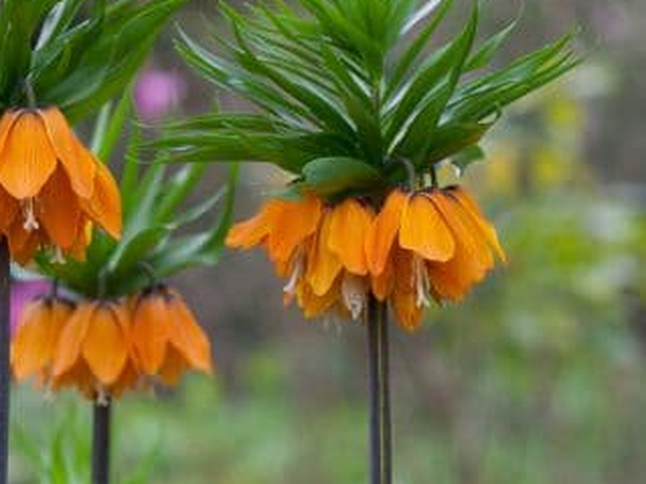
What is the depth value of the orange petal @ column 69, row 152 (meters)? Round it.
1.3

